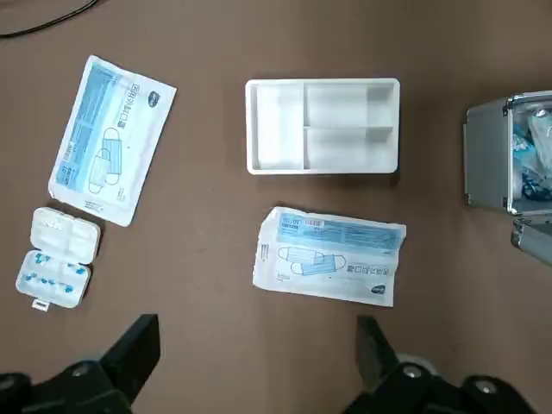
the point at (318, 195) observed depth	56.3 cm
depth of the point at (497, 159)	45.9 cm
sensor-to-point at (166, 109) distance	54.3 cm
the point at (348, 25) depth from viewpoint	52.9 cm
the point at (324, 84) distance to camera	52.5 cm
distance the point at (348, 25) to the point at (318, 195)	27.5 cm
